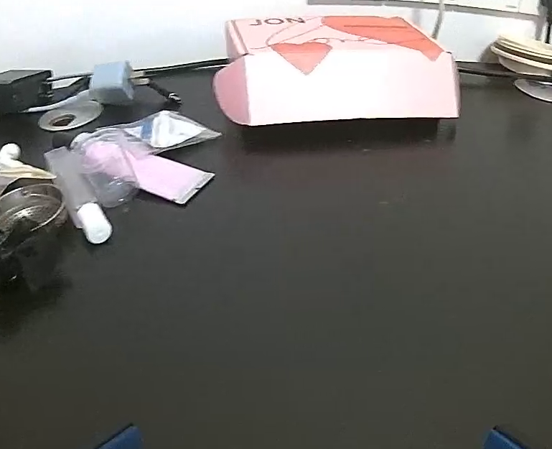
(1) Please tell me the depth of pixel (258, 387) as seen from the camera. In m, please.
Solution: 0.224 meters from the camera.
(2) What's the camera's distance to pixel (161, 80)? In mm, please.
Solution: I'd say 514 millimeters.
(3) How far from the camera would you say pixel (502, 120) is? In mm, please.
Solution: I'd say 457 millimeters.
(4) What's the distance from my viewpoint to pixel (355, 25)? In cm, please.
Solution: About 46.6 centimeters.
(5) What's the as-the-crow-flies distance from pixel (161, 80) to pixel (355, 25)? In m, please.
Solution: It comes to 0.194 meters.
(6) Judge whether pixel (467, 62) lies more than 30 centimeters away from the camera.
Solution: Yes
